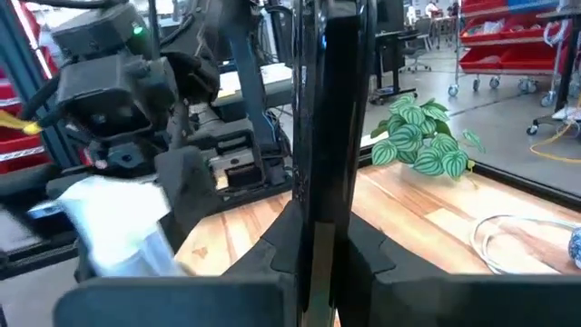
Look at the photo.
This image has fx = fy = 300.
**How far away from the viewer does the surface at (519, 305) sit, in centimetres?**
About 3.4 cm.

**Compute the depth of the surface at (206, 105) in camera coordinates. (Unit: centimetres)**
About 33.8 cm.

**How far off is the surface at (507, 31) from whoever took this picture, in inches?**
About 154.5 in.

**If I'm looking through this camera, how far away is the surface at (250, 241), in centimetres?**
About 52.5 cm.

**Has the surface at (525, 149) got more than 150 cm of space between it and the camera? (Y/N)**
Y.

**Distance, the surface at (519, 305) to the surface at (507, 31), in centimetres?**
About 518.5 cm.

